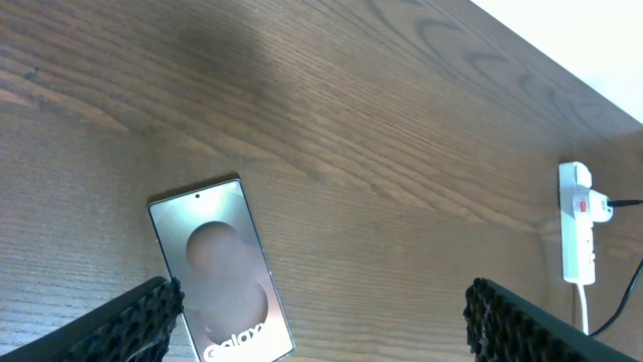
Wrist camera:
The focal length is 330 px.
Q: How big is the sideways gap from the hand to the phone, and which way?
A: Left by 10.0 cm
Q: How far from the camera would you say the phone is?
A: 27.0 cm
